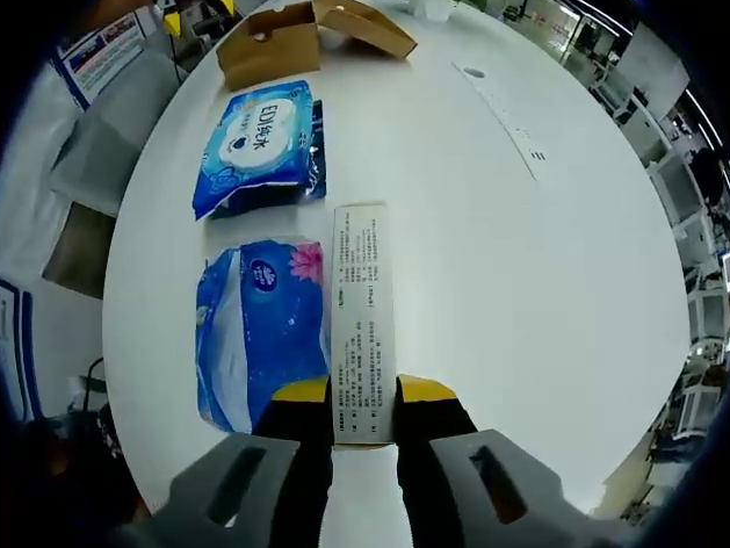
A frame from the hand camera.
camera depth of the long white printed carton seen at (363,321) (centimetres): 10.3
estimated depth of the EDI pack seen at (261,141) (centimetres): 18.4
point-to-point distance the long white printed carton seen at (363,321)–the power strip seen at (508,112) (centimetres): 37.6
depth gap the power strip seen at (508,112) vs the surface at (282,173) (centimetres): 9.1
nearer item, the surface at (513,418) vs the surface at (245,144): surface at (513,418)
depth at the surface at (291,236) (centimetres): 20.1
